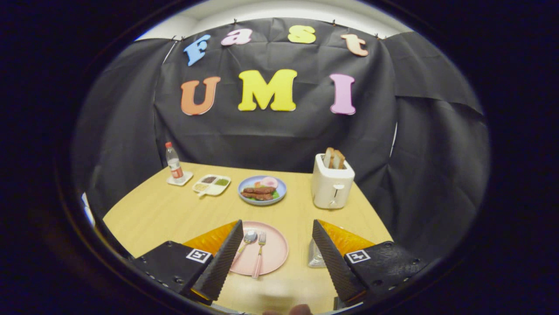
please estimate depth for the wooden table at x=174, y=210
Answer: I'd say 374 millimeters.
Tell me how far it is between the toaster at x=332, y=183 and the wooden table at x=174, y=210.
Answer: Close to 579 millimeters.
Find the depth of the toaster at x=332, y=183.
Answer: Roughly 426 millimeters from the viewpoint.
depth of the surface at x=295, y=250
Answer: Looks like 294 millimeters.
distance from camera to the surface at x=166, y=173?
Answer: 633 millimeters, roughly.
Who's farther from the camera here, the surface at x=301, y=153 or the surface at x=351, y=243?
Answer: the surface at x=301, y=153
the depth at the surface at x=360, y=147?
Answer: Its depth is about 815 millimeters.
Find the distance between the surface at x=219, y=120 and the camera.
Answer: Maybe 771 millimeters.
